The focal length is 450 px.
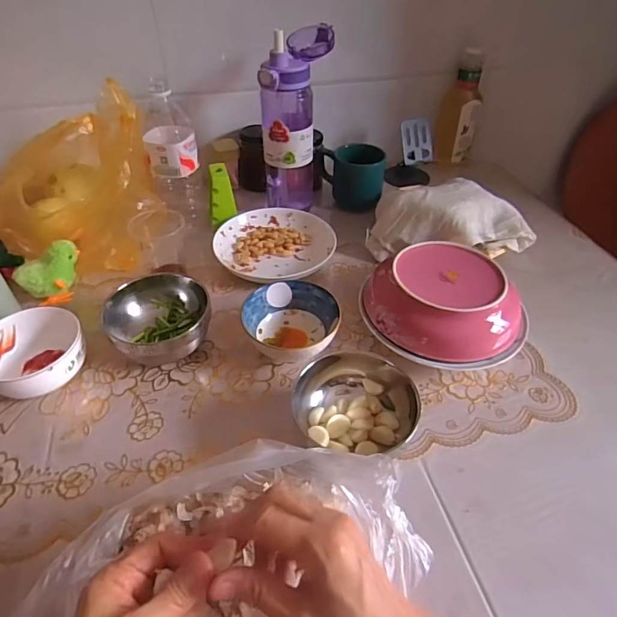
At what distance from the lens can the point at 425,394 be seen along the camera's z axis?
0.49 metres

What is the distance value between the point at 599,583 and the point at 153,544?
346 mm

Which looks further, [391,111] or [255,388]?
[391,111]

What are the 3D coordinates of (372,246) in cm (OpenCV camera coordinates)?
(9.5, -9.2, 66.1)

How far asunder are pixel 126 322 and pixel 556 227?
65.9cm

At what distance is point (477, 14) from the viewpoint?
1.57 metres

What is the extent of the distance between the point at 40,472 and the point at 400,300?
0.40 metres

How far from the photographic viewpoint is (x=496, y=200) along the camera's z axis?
663 millimetres

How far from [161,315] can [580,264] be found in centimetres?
58.7

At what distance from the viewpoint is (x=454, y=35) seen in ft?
5.50

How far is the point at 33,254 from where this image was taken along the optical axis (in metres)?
0.61

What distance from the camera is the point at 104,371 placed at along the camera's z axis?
0.51m

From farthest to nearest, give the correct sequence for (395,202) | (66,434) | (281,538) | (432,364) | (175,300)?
(395,202) > (175,300) > (432,364) > (66,434) > (281,538)

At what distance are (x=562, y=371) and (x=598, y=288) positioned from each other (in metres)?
0.18

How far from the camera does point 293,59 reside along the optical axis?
2.010 ft

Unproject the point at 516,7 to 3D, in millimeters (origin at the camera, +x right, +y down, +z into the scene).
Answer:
(670, -969, 1435)

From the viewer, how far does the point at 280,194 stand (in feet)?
2.43

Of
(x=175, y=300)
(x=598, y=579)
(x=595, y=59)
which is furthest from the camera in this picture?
(x=595, y=59)

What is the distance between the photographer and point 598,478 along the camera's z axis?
418 mm

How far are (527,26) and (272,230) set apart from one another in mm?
1281

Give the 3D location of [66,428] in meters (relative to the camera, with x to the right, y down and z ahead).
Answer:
(-0.247, 0.122, 0.455)

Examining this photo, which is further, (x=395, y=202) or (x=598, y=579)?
(x=395, y=202)
